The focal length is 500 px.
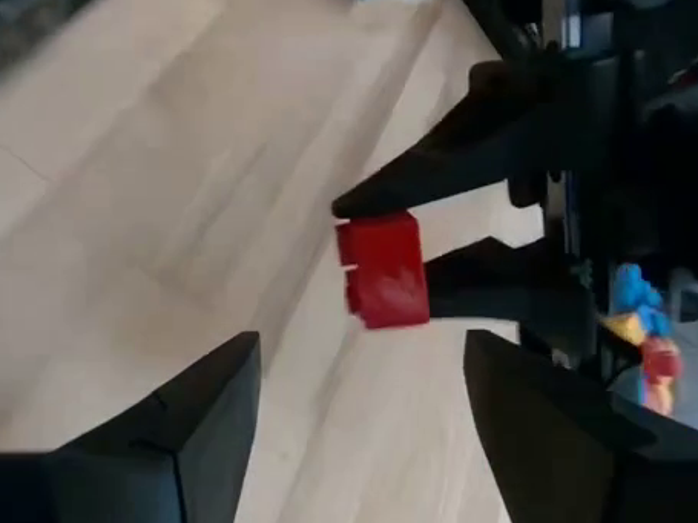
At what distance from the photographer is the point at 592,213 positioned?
0.574 ft

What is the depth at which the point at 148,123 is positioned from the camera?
25.0 centimetres

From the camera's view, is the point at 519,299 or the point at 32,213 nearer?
the point at 519,299

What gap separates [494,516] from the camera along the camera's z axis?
0.383 m

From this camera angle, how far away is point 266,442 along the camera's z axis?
257 mm

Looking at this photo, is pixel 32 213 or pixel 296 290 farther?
pixel 296 290

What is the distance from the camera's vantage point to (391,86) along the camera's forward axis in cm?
41.4

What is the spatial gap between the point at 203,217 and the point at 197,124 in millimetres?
54

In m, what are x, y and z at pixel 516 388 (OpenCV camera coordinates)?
(0.027, 0.021, 0.082)

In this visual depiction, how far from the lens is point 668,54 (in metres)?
0.162

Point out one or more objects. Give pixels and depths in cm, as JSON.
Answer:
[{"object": "red block", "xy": [384, 273], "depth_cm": 14.7}]

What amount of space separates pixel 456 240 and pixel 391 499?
0.701 feet

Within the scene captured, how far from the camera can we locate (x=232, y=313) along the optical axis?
26.0cm

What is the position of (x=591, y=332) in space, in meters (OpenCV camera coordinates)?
(0.081, 0.024, 0.173)

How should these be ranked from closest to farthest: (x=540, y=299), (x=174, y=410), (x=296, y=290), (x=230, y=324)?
(x=174, y=410)
(x=540, y=299)
(x=230, y=324)
(x=296, y=290)

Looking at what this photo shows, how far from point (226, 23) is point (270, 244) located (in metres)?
0.142

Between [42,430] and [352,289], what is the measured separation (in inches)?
5.55

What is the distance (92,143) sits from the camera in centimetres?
22.6
